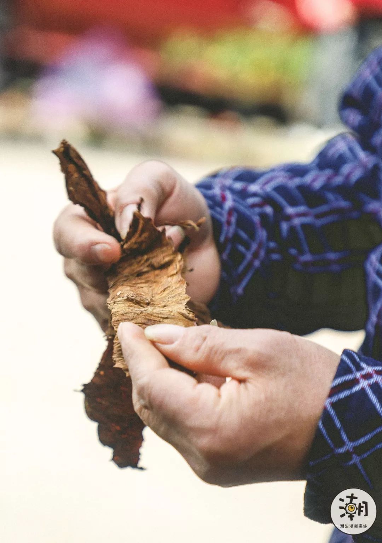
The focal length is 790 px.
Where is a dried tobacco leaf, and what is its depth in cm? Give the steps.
Location: (132, 303)
Edges: (64, 140), (134, 466)
Size in the image = √((134 - 64)² + (466 - 140)²) = 333 px
Physical size ≈ 19.0 cm
Depth = focal length × physical size / size in the image = 790 × 19.0 / 333 = 45.1 cm
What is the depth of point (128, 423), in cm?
44.6
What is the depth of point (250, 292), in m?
0.564
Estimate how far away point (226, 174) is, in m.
0.601
